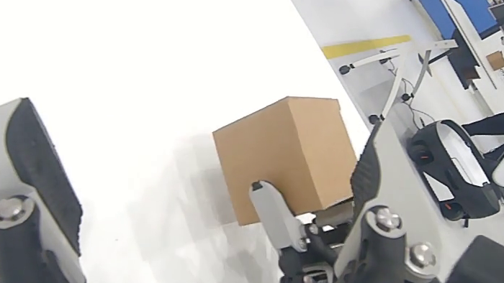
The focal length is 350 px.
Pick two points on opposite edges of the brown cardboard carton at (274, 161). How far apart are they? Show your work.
True span ≈ 10.1 cm
Endpoints: (224, 177), (348, 139)
Span in pixels = √((348 − 224)² + (177 − 139)²) = 130 px
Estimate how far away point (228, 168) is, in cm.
27.6
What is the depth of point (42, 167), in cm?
9.5
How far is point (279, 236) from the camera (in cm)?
22.9
